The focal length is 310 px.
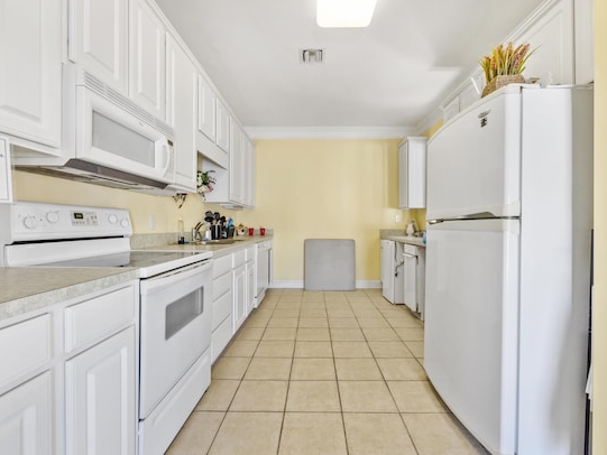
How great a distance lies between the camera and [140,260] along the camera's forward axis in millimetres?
1610

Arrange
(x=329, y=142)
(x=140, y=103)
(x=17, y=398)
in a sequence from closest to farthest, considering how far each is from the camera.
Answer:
(x=17, y=398) < (x=140, y=103) < (x=329, y=142)

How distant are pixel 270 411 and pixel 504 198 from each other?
1596 mm

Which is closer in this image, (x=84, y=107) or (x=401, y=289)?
(x=84, y=107)

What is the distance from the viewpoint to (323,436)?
1539 mm

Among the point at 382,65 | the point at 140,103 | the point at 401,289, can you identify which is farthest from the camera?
the point at 401,289

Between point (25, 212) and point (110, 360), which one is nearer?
point (110, 360)

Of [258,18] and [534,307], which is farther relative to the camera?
[258,18]

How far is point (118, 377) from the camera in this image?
1.06 metres

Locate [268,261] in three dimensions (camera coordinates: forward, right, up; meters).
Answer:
(4.46, -0.49, -0.49)

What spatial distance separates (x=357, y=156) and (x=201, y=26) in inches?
118

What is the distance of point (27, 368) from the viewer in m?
0.73

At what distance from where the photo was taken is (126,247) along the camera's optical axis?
75.3 inches

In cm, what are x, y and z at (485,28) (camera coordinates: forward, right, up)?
(234, 138, 151)

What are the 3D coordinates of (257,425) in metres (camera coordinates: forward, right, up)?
(1.63, -0.24, -1.03)

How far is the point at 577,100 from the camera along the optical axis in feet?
4.12

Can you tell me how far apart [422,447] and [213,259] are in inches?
61.4

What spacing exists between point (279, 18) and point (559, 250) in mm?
2273

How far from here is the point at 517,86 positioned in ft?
4.10

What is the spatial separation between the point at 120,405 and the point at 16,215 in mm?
836

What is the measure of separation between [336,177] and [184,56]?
3.09 metres

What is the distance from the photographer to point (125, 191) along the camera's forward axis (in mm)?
2078

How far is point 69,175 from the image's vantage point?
151 centimetres
